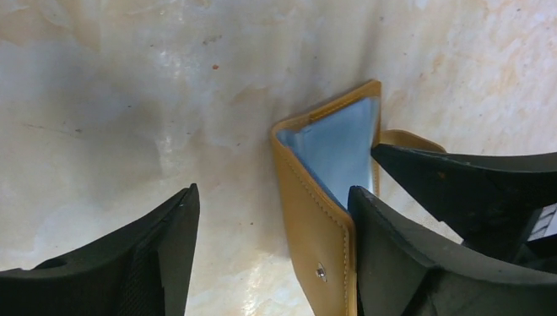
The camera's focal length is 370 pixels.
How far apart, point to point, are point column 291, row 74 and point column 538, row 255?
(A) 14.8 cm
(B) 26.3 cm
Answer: A
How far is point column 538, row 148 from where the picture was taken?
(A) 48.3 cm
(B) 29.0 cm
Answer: A
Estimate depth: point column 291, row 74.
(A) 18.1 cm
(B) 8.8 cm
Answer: A
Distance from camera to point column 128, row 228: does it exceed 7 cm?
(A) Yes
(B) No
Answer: A
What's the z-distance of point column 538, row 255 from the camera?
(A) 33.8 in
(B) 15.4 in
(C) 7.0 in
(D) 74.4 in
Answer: C
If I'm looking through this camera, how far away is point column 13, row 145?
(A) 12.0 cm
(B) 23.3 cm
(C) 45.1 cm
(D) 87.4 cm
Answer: A
